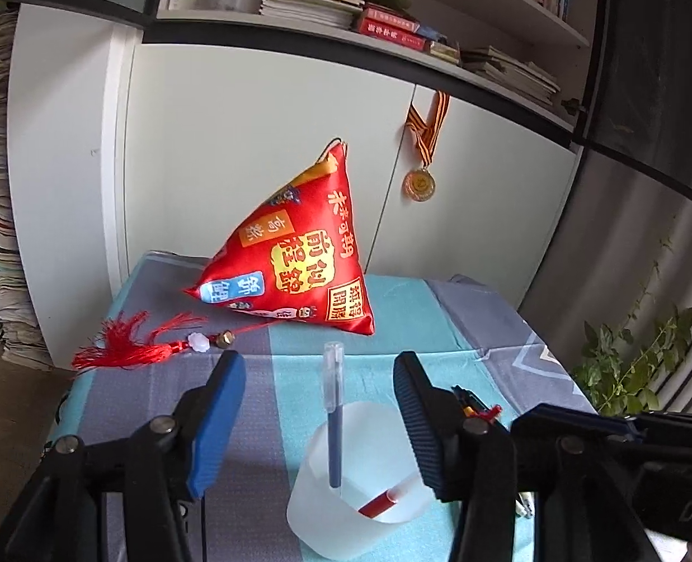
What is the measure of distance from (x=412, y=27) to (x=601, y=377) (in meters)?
0.76

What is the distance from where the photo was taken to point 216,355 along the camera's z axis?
0.30m

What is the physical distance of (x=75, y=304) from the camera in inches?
21.99

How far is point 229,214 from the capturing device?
0.61 meters

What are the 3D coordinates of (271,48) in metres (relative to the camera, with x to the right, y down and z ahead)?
(-0.123, -0.401, 0.485)

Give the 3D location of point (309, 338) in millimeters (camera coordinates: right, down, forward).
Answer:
(-39, 61, 359)

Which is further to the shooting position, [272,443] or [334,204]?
[334,204]

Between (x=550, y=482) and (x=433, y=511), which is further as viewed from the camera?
(x=433, y=511)

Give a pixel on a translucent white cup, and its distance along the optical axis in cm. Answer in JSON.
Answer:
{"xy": [360, 489], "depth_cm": 21.5}

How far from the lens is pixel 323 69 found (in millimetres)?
514

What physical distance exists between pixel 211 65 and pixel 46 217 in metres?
0.42

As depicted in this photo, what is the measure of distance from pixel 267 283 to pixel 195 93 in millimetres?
411

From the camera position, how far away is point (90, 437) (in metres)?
0.18

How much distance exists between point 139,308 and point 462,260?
28.00 inches

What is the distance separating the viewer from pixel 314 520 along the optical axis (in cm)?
15.1

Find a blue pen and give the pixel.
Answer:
(334, 410)

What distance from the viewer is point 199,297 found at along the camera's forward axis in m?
0.28

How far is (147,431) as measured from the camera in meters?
0.07

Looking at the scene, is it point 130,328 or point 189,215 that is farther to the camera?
point 189,215
